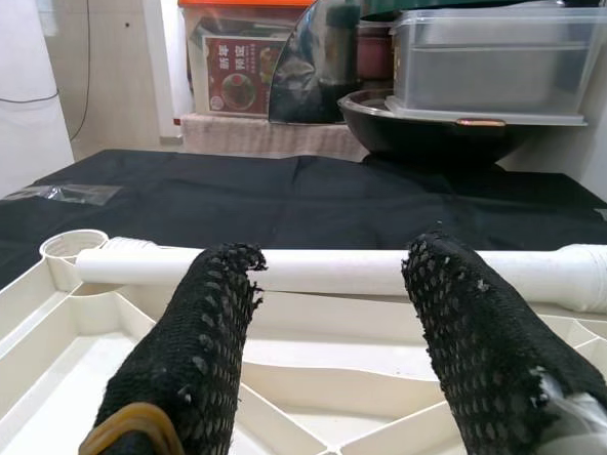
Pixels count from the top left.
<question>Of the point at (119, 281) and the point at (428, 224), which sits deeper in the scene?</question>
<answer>The point at (428, 224) is further.</answer>
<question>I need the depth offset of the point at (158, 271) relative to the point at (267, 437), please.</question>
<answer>It's 3.3 inches deeper.</answer>
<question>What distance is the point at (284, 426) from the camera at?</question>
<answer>The camera is 8.1 inches from the point at (284, 426).</answer>
